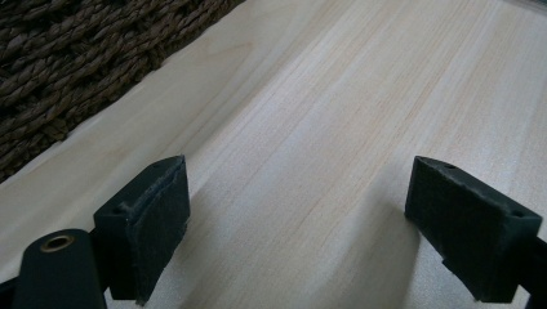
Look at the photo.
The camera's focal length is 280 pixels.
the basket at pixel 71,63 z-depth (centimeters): 10
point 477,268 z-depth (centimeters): 7
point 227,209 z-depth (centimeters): 10
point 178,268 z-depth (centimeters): 9
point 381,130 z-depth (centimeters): 12
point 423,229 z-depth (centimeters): 9
